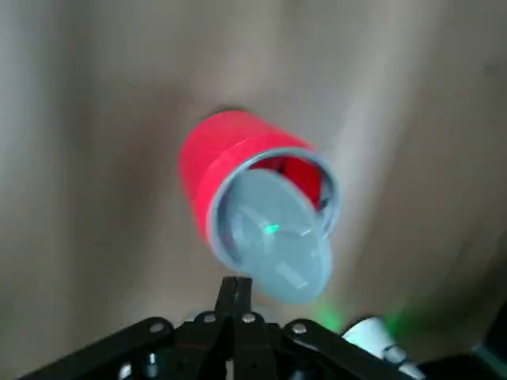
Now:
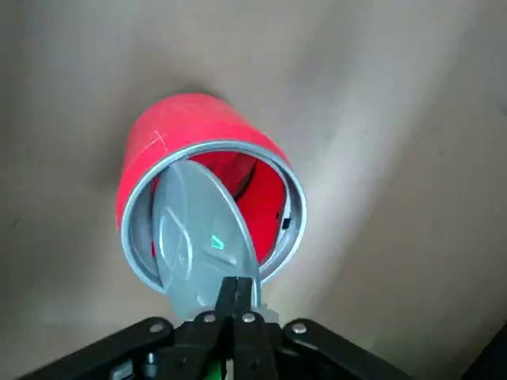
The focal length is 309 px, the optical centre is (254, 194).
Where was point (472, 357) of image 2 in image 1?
[493, 304]
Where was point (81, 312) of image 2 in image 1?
[150, 312]
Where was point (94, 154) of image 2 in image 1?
[146, 177]
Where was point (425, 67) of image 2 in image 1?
[408, 55]
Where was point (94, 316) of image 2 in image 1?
[160, 313]
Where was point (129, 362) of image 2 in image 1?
on the gripper
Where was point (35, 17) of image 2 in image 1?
[91, 77]
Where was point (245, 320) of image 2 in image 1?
on the gripper
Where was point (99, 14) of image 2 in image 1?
[138, 64]
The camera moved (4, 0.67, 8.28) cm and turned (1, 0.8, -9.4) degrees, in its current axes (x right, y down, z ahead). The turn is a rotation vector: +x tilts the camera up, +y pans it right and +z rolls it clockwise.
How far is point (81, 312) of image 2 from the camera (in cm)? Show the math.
Match in image 1: (150, 312)
Lens distortion: small
With the camera's turn undone = (150, 312) rotated by (-1, -0.8, 9.4) degrees = (126, 300)
Disparity in x = 126 − 81 = 45 px
Pixels from centre = 126 − 254 = -128 px
Depth = (focal length × move right − pixels from centre × move ahead) ÷ disparity = (309 × 4 − (-128) × 8.28) ÷ 45 = (1236 − (-1059.84)) ÷ 45 = 2295.84 ÷ 45 = 51.0 cm
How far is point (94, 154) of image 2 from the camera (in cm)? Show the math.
Match in image 1: (146, 177)
Lens distortion: small
With the camera's turn undone = (146, 177) rotated by (-1, -0.8, 9.4) degrees = (145, 164)
Disparity in x = 145 − 94 = 51 px
Pixels from centre = 145 − 254 = -109 px
Depth = (focal length × move right − pixels from centre × move ahead) ÷ disparity = (309 × 4 − (-109) × 8.28) ÷ 51 = (1236 − (-902.52)) ÷ 51 = 2138.52 ÷ 51 = 41.9 cm
